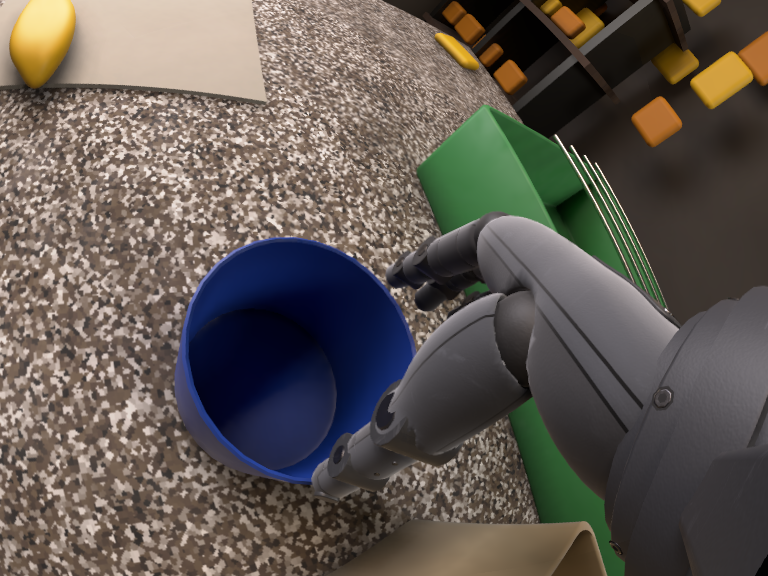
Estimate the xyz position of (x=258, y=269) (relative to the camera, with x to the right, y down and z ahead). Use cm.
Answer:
(-7.2, -1.1, 20.3)

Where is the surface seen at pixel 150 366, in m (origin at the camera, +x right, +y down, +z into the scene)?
(-0.149, 0.050, 0.200)

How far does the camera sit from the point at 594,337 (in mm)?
61

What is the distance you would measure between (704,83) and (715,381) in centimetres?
143.9

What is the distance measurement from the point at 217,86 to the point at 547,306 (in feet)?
1.273

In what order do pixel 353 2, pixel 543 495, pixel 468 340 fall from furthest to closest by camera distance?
pixel 353 2 > pixel 543 495 > pixel 468 340

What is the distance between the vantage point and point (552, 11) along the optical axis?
108.9cm

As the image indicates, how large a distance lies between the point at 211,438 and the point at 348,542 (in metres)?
0.152

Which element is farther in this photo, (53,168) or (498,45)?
(498,45)

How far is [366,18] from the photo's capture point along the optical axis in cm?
64.0

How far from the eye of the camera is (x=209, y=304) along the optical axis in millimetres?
196

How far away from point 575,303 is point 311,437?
218 millimetres

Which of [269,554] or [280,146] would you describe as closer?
[269,554]

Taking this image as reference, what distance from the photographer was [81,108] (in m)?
0.226

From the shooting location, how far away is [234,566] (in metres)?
0.172

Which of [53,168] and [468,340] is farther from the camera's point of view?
[53,168]

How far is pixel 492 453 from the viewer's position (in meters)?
0.333

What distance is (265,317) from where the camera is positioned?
0.259 m

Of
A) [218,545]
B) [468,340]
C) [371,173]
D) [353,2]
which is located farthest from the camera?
[353,2]

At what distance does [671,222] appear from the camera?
1.156 meters

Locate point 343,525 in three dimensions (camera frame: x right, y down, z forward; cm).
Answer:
(-2.9, 16.9, 22.5)

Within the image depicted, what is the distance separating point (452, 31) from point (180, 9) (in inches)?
64.90

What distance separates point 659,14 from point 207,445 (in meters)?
1.587
